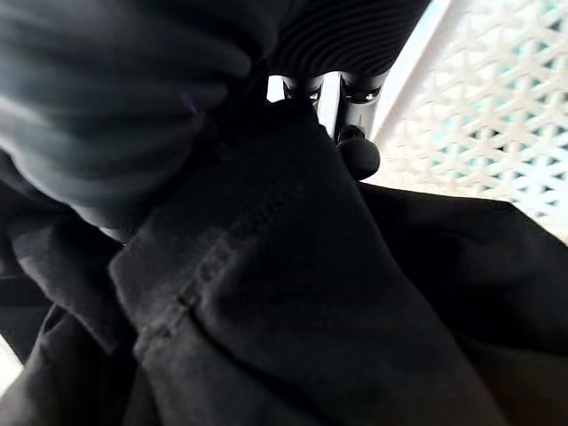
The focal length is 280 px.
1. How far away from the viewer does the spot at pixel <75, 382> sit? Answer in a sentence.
Looking through the camera, the spot at pixel <75, 382> is about 8.3 cm away.
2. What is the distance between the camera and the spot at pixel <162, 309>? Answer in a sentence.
The distance between the lens and the spot at pixel <162, 309> is 7.3 cm.
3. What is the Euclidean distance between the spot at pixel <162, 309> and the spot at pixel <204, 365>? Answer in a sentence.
Measured in 3D, the distance from the spot at pixel <162, 309> to the spot at pixel <204, 365> is 1.8 cm.
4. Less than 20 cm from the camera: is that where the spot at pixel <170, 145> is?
yes
